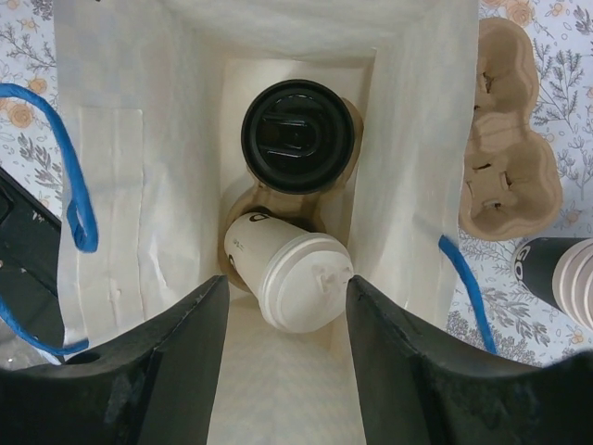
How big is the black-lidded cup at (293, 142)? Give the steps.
Actual size ≈ 8.8 cm
Edges: (265, 185), (330, 90)
Apparent size = sqrt((330 - 265)^2 + (185 - 90)^2) = 115 px
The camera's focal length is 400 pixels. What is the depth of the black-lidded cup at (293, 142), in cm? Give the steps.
Depth = focal length * actual size / apparent size = 400 * 8.8 / 115 = 30.6 cm
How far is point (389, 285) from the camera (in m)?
0.261
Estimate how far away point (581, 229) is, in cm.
45.7
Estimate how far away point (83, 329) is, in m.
0.235
